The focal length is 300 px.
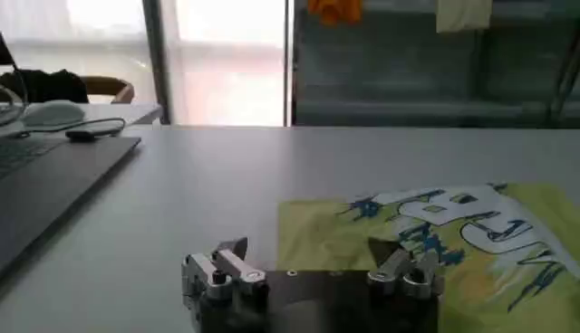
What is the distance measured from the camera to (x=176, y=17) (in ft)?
5.057

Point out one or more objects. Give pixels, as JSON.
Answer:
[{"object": "shirt", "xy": [435, 244]}]

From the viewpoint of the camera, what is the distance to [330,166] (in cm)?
42.0

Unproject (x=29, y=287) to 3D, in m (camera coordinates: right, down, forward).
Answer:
(-0.181, 0.081, 0.206)

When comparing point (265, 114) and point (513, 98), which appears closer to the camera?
point (513, 98)

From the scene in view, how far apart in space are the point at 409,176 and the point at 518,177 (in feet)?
0.489

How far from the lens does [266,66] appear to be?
5.312 ft

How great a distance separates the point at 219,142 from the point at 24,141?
280 mm

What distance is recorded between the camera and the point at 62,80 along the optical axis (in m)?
1.408

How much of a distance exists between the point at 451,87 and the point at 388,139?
120.4cm

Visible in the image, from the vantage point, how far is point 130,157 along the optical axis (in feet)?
1.404

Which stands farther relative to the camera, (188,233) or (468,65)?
(468,65)

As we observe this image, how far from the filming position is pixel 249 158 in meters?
0.437

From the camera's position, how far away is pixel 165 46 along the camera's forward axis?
1594mm

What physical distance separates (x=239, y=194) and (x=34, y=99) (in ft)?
4.964

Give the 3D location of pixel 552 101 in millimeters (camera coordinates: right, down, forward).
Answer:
(953, -250, 1082)

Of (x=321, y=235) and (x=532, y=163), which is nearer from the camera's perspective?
(x=321, y=235)

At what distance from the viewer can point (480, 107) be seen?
3.874 ft
